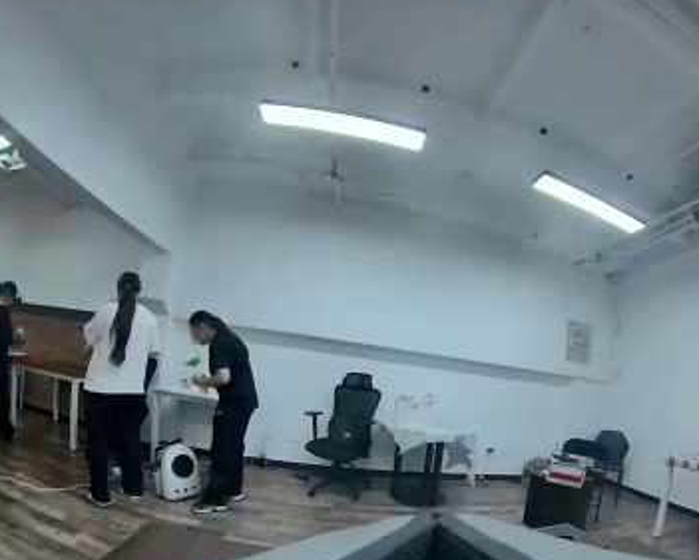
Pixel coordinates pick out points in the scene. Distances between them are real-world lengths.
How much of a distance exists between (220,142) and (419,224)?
2627 mm

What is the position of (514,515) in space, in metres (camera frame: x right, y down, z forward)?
(1.511, 2.234, 1.999)

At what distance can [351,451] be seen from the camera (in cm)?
257.9

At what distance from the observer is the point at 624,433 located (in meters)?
2.694

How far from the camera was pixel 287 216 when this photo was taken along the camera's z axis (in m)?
3.983

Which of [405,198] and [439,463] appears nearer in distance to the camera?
[439,463]

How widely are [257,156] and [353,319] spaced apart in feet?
7.547

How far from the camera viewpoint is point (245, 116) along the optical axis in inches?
128.96

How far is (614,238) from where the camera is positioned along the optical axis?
3210 mm

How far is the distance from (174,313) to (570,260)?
17.940ft

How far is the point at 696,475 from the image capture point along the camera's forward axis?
1475mm

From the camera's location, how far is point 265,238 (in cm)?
391.5

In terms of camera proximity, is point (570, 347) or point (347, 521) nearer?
point (347, 521)

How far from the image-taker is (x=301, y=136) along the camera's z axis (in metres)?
3.402

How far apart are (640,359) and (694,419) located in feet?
3.907

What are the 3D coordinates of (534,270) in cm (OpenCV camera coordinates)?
(255.1, -25.3, 376.8)

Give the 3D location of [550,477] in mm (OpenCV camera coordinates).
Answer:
(1608, 1578, 1727)

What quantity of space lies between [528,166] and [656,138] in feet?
4.407

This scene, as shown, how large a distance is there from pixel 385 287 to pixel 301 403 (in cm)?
171.0

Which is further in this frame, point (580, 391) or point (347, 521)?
point (580, 391)

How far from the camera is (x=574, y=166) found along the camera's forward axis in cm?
269.5
